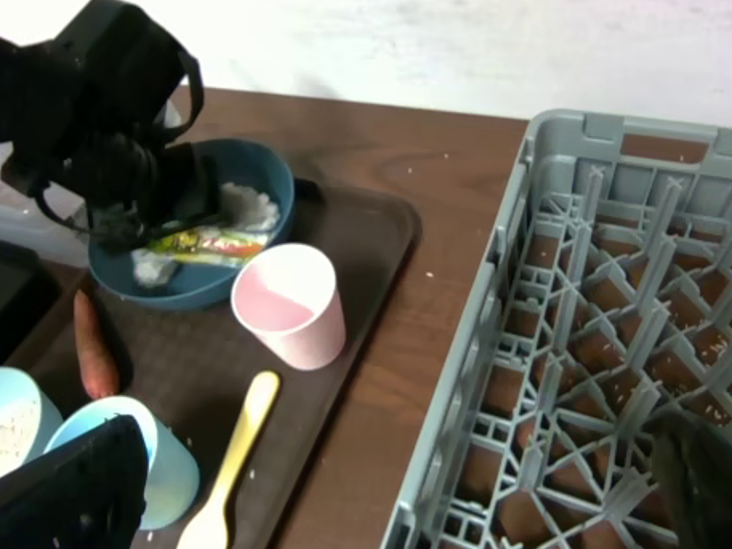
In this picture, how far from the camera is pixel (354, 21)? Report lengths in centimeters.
Looks like 54.0cm.
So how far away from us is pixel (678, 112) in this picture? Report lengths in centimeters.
48.1cm from the camera.
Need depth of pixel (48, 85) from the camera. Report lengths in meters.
Approximately 0.304m.
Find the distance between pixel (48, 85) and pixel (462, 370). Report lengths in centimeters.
Approximately 29.2cm.
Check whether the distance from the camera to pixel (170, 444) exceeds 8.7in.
Yes
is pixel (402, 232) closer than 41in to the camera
Yes
